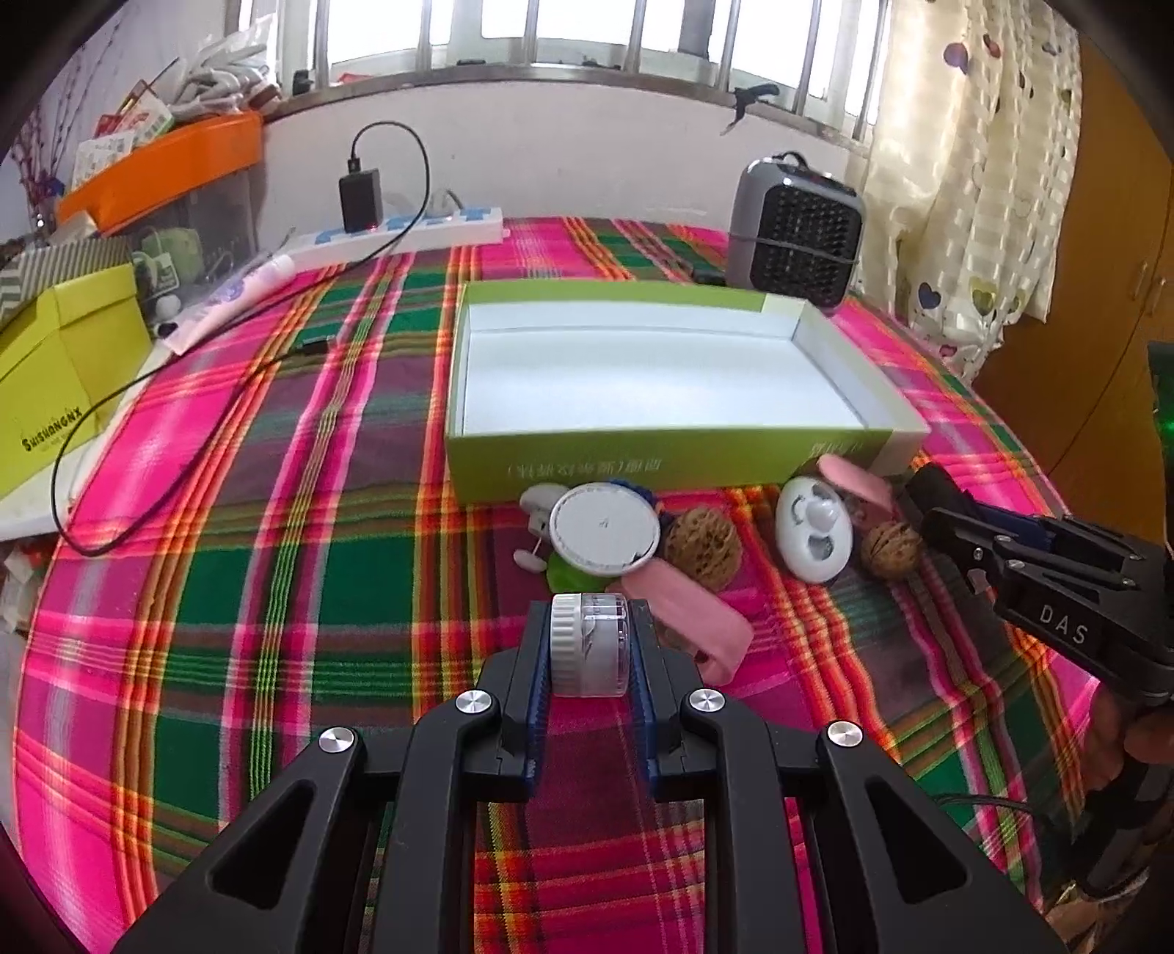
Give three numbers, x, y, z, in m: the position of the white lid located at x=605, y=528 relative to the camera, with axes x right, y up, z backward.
[0.006, -0.009, -0.137]
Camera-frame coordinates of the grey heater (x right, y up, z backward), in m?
[0.164, 0.215, -0.278]
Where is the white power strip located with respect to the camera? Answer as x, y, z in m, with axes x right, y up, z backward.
[-0.112, 0.270, -0.383]
